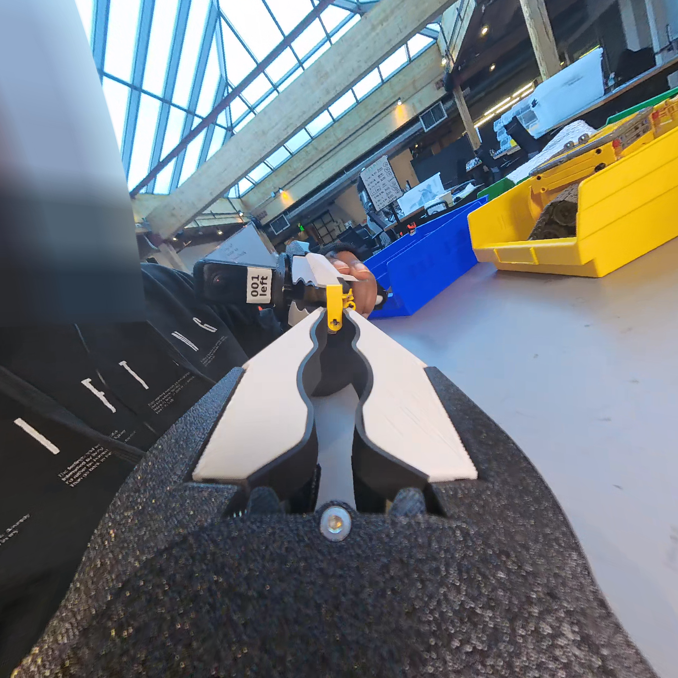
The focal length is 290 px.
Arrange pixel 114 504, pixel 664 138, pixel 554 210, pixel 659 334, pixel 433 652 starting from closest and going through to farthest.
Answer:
pixel 433 652 → pixel 114 504 → pixel 659 334 → pixel 664 138 → pixel 554 210

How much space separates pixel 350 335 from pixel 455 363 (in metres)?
0.217

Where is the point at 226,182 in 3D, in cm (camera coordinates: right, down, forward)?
(-195.5, -272.6, 495.5)

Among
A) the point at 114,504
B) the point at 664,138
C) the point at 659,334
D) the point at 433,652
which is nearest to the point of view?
the point at 433,652

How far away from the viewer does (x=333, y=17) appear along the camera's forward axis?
474.8 centimetres

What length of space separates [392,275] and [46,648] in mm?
471

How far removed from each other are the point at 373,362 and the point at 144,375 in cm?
26.5

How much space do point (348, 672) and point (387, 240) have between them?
142.88 inches

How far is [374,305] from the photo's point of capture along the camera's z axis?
33.8 cm

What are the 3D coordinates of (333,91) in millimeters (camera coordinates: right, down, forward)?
(-83, -3694, 4256)

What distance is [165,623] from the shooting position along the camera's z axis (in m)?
0.041

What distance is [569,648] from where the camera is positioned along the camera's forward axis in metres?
0.039

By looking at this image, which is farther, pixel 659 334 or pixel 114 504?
pixel 659 334

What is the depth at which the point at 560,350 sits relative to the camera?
0.239 meters

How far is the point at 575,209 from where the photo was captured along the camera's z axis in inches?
13.36

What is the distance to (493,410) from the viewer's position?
222 mm

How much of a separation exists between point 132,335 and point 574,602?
347mm

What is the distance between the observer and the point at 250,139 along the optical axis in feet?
15.344

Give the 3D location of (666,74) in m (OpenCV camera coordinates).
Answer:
(2.396, -1.931, 2.088)

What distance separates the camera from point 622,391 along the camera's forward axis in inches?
7.08

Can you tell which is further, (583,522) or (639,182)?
(639,182)

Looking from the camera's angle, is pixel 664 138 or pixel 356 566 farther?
pixel 664 138

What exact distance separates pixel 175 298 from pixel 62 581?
272 millimetres
